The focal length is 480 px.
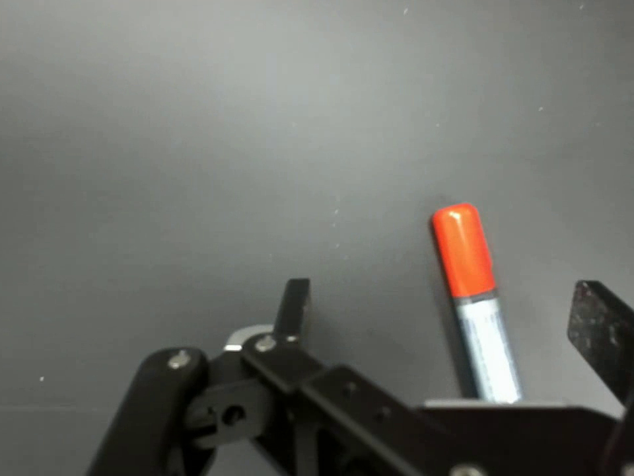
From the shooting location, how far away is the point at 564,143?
0.205 metres

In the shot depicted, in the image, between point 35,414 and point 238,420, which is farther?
point 35,414

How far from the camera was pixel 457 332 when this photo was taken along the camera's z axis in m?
0.204

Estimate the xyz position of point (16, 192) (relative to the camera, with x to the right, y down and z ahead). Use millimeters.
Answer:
(-127, -19, 216)

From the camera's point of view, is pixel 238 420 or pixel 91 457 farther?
pixel 91 457

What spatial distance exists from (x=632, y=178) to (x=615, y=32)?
6.5 centimetres

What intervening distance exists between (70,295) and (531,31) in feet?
0.751

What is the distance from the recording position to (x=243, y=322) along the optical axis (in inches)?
8.25

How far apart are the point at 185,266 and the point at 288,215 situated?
0.160 ft

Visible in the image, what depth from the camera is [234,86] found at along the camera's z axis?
212mm

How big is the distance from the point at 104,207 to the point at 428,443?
182 millimetres

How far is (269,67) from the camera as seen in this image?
0.694ft

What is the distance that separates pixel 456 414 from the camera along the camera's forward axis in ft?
0.302

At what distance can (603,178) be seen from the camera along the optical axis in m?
0.203

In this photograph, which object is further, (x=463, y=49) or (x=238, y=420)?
(x=463, y=49)

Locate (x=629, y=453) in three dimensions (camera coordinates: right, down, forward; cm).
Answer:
(4.7, 3.2, 7.0)

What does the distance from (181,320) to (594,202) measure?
0.185 metres

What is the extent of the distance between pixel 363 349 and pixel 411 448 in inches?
5.30

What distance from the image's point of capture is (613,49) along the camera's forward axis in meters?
0.205

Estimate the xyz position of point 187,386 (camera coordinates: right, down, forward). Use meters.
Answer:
(-0.026, 0.030, 0.101)

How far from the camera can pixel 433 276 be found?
20.6 centimetres
